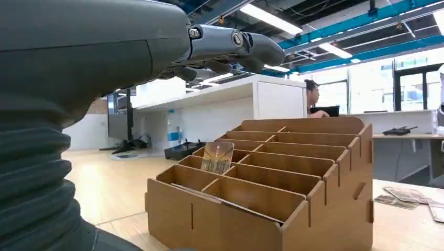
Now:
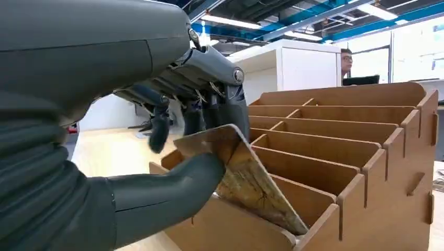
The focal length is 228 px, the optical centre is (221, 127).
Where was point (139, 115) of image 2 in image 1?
[111, 137]
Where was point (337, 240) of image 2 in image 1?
[307, 227]
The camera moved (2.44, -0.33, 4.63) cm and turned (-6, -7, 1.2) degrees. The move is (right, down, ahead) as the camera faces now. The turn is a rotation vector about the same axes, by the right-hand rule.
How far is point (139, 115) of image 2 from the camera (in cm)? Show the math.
Same point in image 1: (111, 137)
Lens distortion: small
Without the rotation = (111, 137) rotated by (6, 7, -1.2) degrees = (144, 115)
Disparity in x = 144 - 139 = 5 px, too small to triangulate
Depth: about 166.9 cm
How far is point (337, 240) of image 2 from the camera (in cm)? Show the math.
Same point in image 1: (307, 227)
Lens distortion: small
Without the rotation = (307, 227) rotated by (6, 7, -1.2) degrees = (338, 202)
Disparity in y = 202 - 240 = -38 px
Pixels from centre = 202 - 127 = 75 px
Depth = (focal length * move down - pixels from centre * move ahead) / disparity = (228 * (-0.33) - 75 * 4.63) / (-38) = (-75.24 - 347.25) / (-38) = -422.49 / (-38) = 11.1 cm
